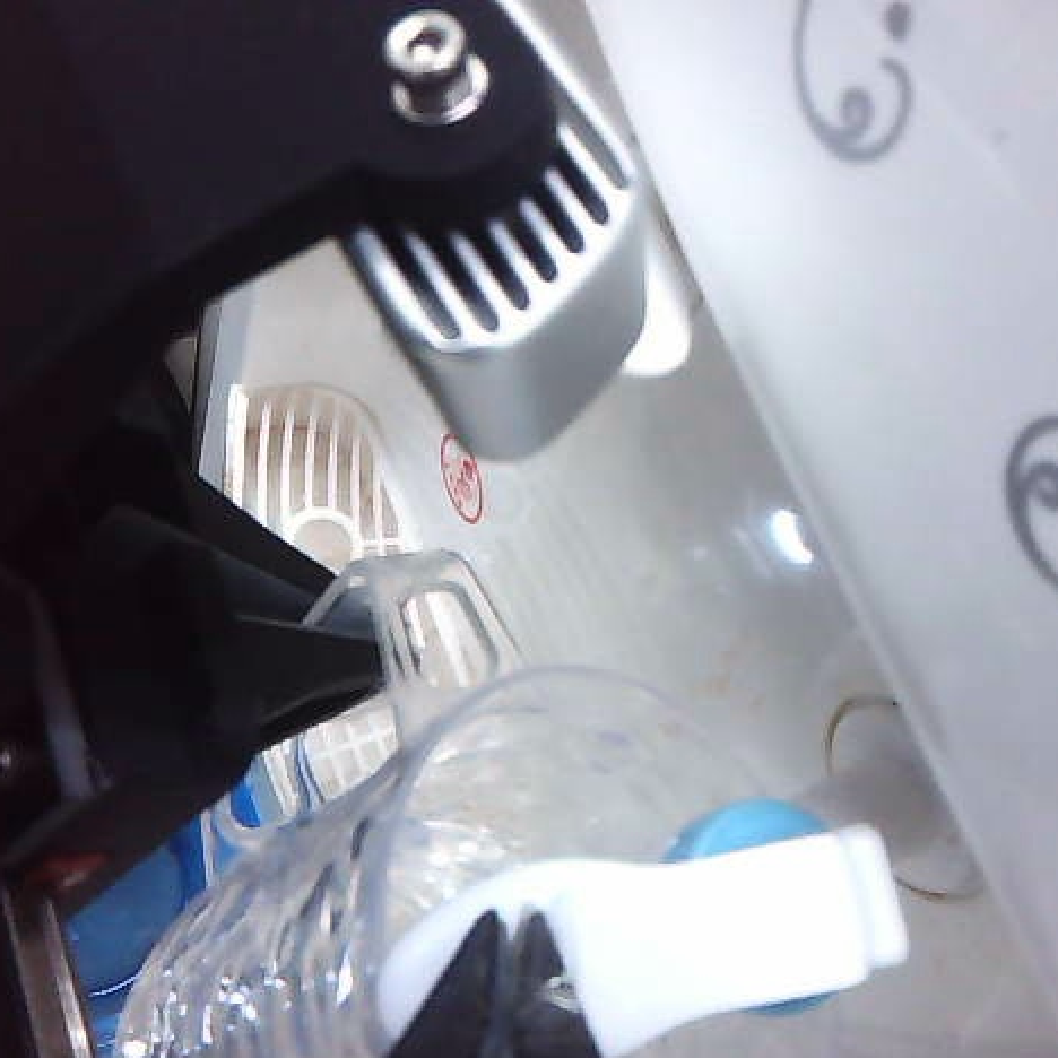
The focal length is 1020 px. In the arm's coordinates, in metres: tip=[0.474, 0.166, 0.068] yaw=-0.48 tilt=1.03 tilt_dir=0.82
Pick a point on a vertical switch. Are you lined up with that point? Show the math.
Vertical switch: at (710, 928)
Going straight down, the gripper lands at: (500, 939)
Error right in the image: about 0.020 m
Error up in the image: about 0.001 m
Image right, in the arm's axes = (cos(yaw), sin(yaw)) = (cos(-0.48), sin(-0.48)) = (0.887, -0.462)
Image up, in the arm's axes = (-sin(yaw), cos(yaw)) = (0.462, 0.887)
Move = error right * image right + error up * image up = 0.020 * (0.887, -0.462) + 0.001 * (0.462, 0.887) = (0.018, -0.008) m
New position = tip + move = (0.474, 0.166) + (0.018, -0.008) = (0.492, 0.158) m
Distance to move = sqrt(0.018^2 + (-0.008)^2) = 0.01970 m
Lined up (within 0.02 m)? 0.01970 < 0.02, so yes
